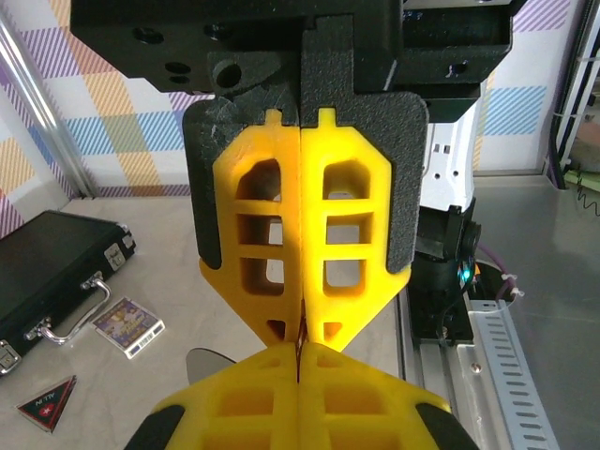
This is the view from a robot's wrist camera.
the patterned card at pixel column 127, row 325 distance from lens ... 495 mm
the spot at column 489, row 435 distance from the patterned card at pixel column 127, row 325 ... 442 mm
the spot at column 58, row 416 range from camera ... 415 mm
